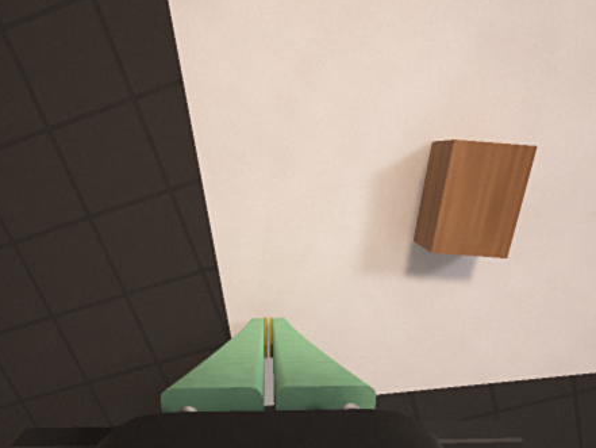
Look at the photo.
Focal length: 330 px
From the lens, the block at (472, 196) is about 11.6 cm away.
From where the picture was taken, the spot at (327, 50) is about 11.9 cm away.
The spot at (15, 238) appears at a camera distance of 12.5 cm.
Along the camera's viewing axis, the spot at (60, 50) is 11.3 cm out.
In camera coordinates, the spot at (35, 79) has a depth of 11.4 cm.
